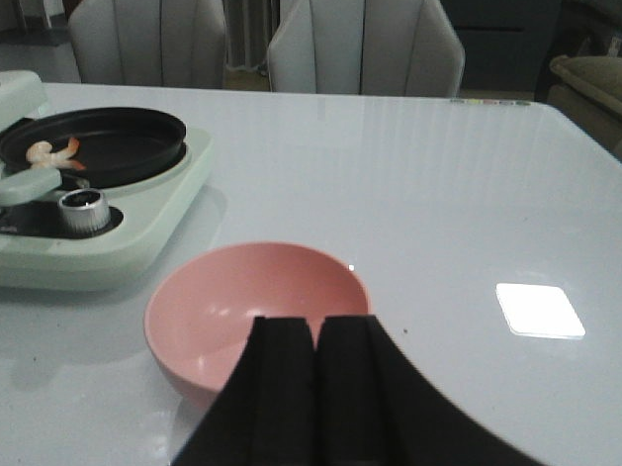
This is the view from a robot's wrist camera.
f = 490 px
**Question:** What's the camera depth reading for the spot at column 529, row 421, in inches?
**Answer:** approx. 11.8 inches

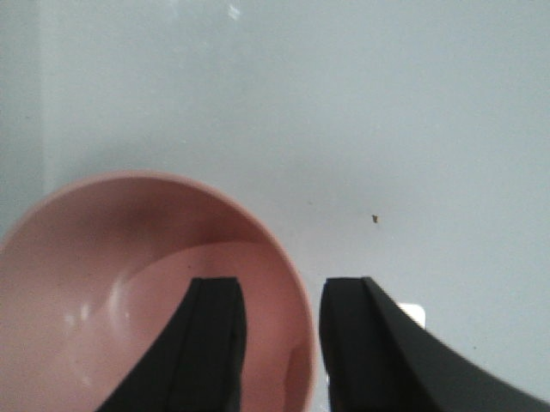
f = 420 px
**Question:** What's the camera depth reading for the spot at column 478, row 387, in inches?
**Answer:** approx. 2.7 inches

